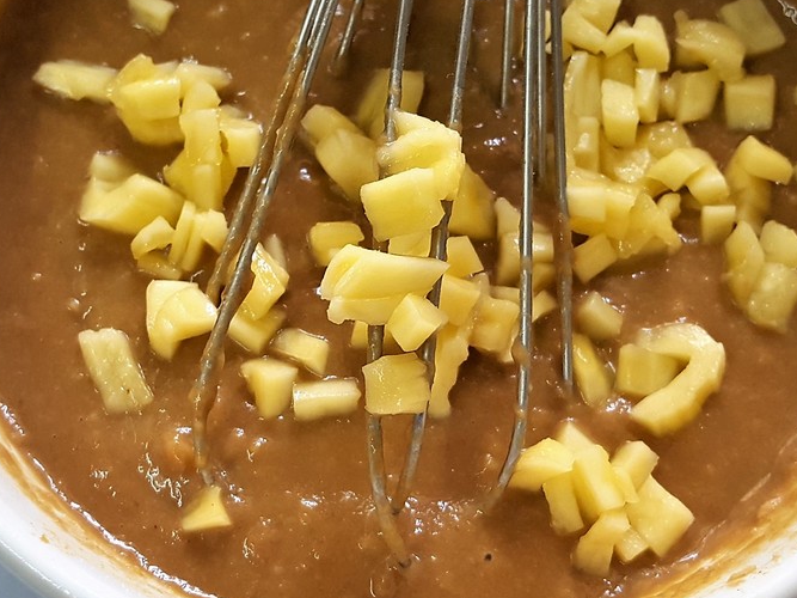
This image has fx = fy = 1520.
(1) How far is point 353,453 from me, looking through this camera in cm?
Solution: Approximately 30.8 cm.
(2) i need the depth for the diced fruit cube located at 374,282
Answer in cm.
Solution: Around 28.1 cm.
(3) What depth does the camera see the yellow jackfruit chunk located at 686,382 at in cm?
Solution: 31.2 cm or so.
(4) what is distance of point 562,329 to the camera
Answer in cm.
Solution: Depth: 31.5 cm.
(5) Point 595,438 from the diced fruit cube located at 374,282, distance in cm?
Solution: About 6.2 cm apart.
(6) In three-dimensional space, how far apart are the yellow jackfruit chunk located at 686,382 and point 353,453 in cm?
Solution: About 7.0 cm.
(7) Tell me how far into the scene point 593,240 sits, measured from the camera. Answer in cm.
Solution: Roughly 32.0 cm.
